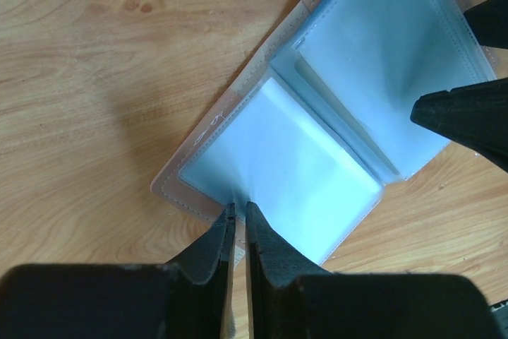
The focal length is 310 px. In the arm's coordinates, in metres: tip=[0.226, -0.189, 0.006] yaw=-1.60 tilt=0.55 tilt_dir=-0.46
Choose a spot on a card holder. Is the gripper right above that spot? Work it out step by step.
Card holder: pixel (307, 138)
Where the gripper would land: (238, 203)
Offset right in the image ≈ 0.032 m
Offset up in the image ≈ 0.033 m
Image right, in the arm's axes = (cos(yaw), sin(yaw)) = (cos(-1.60), sin(-1.60)) = (-0.029, -1.000)
Image up, in the arm's axes = (-sin(yaw), cos(yaw)) = (1.000, -0.029)
Move = offset right × image right + offset up × image up = 0.032 × (-0.029, -1.000) + 0.033 × (1.000, -0.029) = (0.032, -0.033) m
Target = tip + move = (0.226, -0.189) + (0.032, -0.033) = (0.258, -0.222) m
Distance to move = √(0.032² + (-0.033)²) = 0.046 m
Lined up (within 0.02 m)? 0.046 ≥ 0.02, so no
